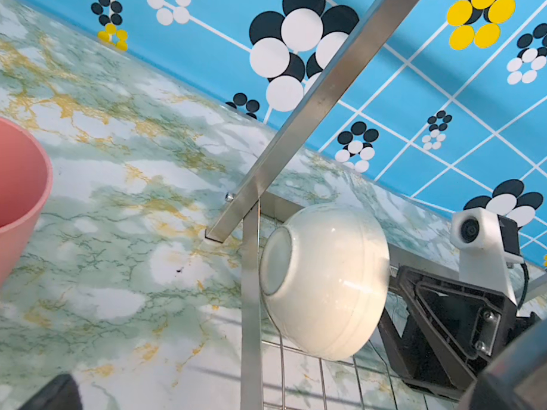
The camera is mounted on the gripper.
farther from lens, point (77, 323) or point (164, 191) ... Point (164, 191)
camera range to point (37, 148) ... 226 mm
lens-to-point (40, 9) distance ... 461 mm
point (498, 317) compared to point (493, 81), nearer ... Point (498, 317)
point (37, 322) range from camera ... 278 mm
